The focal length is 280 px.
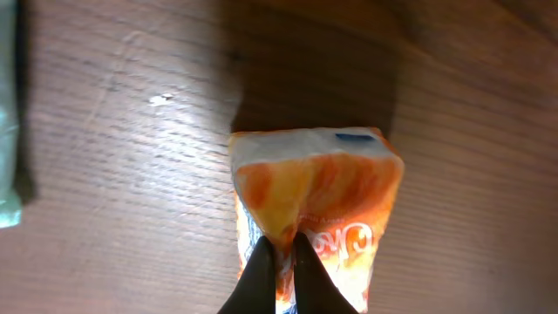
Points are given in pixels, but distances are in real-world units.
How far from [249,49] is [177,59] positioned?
22 millimetres

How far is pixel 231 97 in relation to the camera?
9.2 centimetres

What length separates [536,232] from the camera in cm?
14.1

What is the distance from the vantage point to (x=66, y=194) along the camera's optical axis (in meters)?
0.11

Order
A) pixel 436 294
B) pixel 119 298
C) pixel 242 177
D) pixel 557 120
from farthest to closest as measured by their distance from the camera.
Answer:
pixel 436 294
pixel 119 298
pixel 557 120
pixel 242 177

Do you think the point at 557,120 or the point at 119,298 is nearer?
the point at 557,120

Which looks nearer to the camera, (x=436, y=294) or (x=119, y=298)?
(x=119, y=298)

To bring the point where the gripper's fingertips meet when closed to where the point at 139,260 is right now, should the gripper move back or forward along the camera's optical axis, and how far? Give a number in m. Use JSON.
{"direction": "forward", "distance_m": 0.032}

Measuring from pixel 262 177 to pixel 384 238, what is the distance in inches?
3.25

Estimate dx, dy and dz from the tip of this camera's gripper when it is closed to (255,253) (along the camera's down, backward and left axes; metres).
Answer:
(-0.007, 0.015, 0.006)

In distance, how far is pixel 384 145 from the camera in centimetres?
9.5

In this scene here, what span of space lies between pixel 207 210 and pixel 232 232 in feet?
0.05

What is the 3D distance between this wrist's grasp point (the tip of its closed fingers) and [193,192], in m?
0.04

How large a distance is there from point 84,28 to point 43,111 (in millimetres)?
32

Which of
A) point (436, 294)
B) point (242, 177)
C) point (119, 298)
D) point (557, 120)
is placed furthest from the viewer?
point (436, 294)

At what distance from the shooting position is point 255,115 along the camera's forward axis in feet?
0.32

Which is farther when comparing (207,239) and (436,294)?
(436,294)

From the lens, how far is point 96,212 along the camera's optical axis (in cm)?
11.1

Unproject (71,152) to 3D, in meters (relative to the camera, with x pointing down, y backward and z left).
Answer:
(-0.001, -0.097, 0.071)

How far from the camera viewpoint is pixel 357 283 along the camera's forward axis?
10.2 cm

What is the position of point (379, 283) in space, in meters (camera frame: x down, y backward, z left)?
(0.069, -0.151, -0.056)

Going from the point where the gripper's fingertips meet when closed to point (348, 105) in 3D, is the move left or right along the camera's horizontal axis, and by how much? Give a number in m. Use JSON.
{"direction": "right", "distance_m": 0.025}

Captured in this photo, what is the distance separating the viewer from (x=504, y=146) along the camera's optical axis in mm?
112

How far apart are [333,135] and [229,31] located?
4.6 centimetres

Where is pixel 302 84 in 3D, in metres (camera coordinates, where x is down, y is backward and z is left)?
(-0.023, -0.092, -0.009)

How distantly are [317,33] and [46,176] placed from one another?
10.7cm

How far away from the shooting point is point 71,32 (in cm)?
7.9
